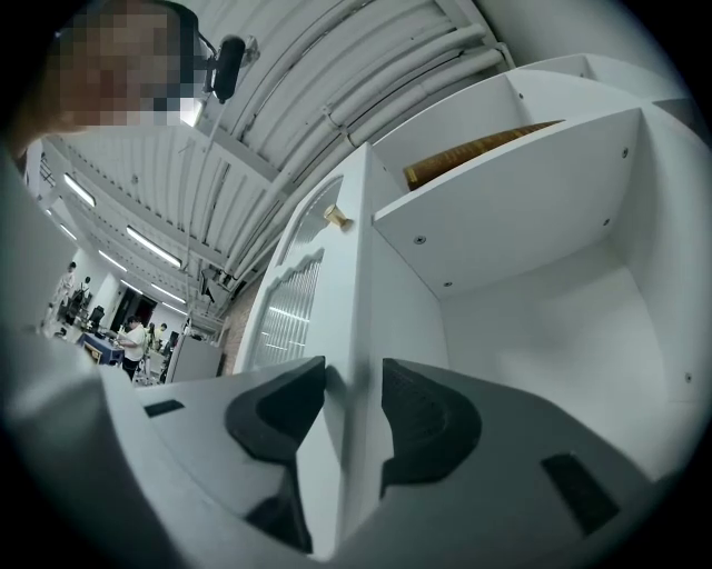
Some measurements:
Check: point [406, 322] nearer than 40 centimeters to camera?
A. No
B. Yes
B
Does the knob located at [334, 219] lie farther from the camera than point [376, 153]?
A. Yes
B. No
B
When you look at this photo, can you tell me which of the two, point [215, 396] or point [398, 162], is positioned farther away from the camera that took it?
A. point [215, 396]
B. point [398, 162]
B
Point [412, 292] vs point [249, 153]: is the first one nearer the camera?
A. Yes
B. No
A
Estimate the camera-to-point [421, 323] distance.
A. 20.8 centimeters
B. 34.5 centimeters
A
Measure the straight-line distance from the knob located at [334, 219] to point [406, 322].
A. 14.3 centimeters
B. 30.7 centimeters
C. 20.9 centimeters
A
